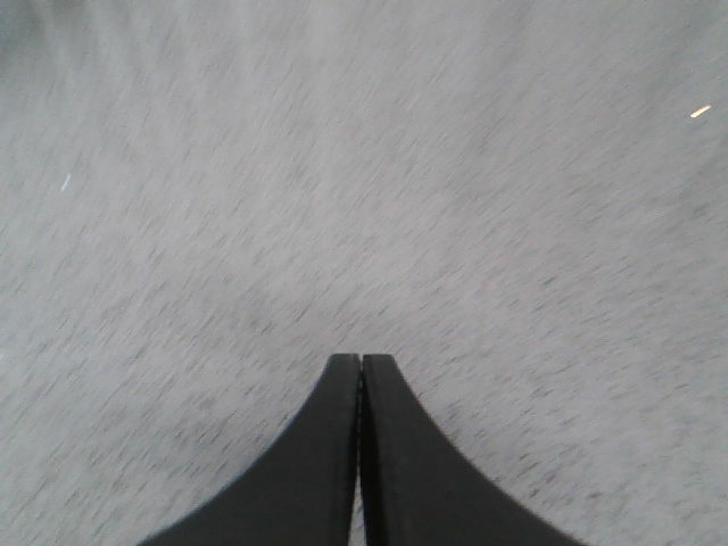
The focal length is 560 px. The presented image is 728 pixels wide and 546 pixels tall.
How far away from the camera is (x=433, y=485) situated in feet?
0.227

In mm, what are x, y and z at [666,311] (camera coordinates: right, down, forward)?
(181, 30, 335)

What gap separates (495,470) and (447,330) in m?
0.079

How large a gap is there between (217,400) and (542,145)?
0.952ft

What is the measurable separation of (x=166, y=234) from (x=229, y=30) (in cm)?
22.0

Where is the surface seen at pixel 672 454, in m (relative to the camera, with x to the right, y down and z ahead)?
(0.157, 0.098, 0.285)

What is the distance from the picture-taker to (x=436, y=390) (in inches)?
11.84

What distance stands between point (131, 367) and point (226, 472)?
7.9cm

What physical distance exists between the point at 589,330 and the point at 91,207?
0.318 meters

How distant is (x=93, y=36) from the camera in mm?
463

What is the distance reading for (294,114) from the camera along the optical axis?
1.399ft

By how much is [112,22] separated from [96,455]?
14.40 inches

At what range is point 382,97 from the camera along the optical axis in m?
0.441

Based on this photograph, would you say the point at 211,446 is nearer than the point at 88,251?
Yes

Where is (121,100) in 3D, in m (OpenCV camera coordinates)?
(-0.181, -0.120, 0.426)

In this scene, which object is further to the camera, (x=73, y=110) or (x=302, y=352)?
(x=73, y=110)

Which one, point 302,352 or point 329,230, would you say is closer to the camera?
point 302,352

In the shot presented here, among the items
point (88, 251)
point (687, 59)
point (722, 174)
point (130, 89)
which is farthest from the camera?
point (687, 59)

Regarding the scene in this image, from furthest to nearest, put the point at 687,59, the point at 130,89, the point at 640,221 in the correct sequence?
the point at 687,59
the point at 130,89
the point at 640,221

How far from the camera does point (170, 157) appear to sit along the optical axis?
0.395 meters

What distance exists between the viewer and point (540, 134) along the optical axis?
1.387ft

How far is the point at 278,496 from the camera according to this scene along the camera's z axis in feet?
0.216

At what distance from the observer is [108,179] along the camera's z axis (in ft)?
1.249
